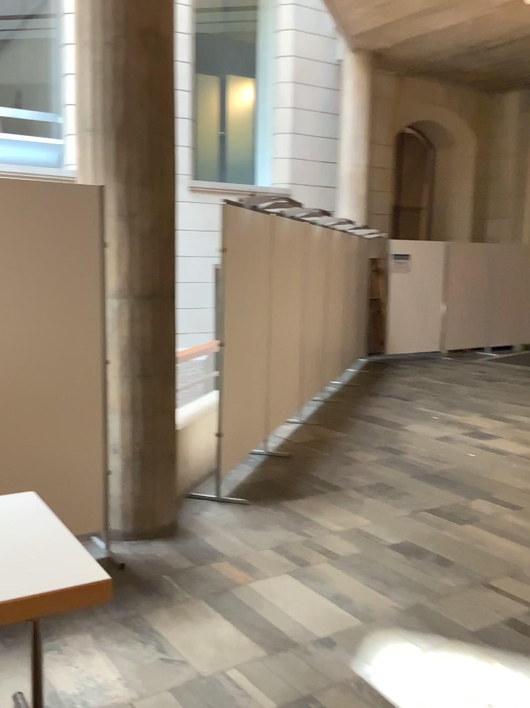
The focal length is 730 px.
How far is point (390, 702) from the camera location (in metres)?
2.60

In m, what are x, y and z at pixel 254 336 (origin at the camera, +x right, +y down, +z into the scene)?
(-0.07, -0.12, 5.00)

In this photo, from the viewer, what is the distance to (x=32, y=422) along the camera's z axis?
3.58m

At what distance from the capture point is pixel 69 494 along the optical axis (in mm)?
3744

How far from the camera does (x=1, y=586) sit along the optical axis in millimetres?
1842

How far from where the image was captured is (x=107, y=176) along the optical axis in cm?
381

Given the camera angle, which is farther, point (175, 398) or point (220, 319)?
point (220, 319)

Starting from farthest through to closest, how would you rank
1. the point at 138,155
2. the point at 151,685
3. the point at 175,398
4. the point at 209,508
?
1. the point at 209,508
2. the point at 175,398
3. the point at 138,155
4. the point at 151,685

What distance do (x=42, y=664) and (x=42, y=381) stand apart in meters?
1.36

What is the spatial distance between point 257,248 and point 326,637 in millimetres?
2672

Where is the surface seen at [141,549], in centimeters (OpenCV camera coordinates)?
(-67, 106, 393)

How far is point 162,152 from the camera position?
388 cm

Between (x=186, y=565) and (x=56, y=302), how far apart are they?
1.50 metres

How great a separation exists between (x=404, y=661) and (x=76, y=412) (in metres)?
1.97

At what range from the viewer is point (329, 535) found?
4244 millimetres

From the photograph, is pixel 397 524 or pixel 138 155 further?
pixel 397 524

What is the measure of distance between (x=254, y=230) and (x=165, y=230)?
1007 mm

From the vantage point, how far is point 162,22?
3.81 meters

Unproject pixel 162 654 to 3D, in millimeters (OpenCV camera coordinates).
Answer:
(-412, 1205, 2879)

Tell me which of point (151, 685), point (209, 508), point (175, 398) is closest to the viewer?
point (151, 685)

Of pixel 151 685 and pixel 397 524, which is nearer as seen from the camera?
pixel 151 685

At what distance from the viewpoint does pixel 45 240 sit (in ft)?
11.6

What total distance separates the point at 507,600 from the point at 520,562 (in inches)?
19.4
